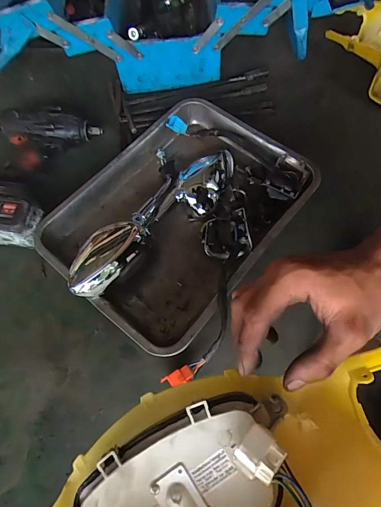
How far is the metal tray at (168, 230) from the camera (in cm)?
53.4
